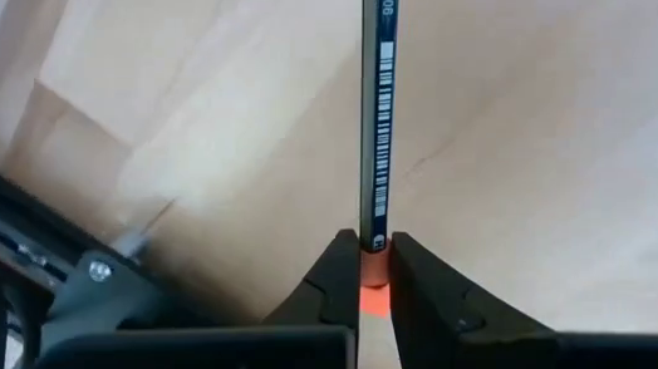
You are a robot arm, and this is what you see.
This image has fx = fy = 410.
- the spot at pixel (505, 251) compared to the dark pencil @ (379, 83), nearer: the dark pencil @ (379, 83)
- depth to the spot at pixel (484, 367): 5.1 cm
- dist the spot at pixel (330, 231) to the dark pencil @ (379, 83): 10.8 cm
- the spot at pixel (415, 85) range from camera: 14.8 cm
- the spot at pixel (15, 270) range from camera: 20.3 cm
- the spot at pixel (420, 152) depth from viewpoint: 15.9 cm
